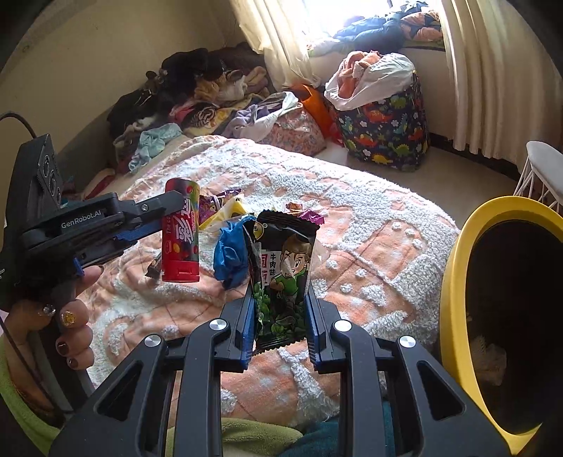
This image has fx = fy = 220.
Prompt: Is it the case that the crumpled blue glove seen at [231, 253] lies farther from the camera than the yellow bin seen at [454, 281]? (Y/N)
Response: Y

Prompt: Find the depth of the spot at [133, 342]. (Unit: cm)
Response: Depth: 18.7 cm.

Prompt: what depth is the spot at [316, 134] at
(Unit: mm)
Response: Depth: 1326 mm.

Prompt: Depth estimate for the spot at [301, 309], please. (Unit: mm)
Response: It's 102 mm away.

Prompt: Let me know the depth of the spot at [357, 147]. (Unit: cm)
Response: 106.0 cm.

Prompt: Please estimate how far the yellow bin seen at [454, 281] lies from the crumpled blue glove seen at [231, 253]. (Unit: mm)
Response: Around 187 mm.

